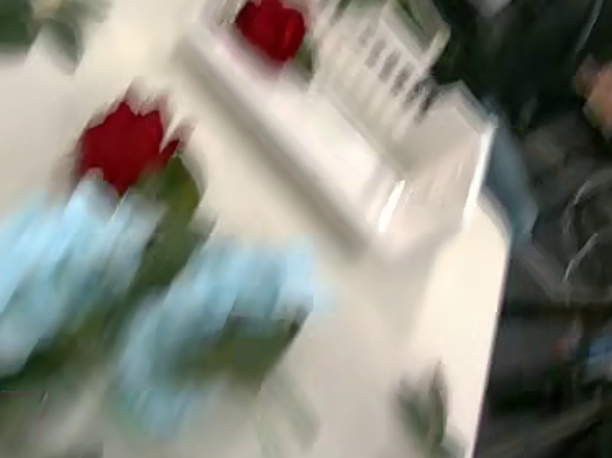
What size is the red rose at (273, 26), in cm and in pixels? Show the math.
Real span ≈ 8.1 cm
Opposite edges: (245, 4), (299, 47)
Apparent span = √((299 − 245)² + (47 − 4)²) = 69 px
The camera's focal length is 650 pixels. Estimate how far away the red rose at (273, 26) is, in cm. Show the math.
Depth = focal length × real span ÷ apparent span = 650 × 8.1 ÷ 69 = 76.3 cm
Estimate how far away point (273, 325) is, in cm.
38.3
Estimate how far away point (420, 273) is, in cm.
77.9
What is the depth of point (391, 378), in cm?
63.6
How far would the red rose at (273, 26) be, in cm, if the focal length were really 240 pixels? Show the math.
Depth = focal length × real span ÷ apparent span = 240 × 8.1 ÷ 69 = 28.2 cm
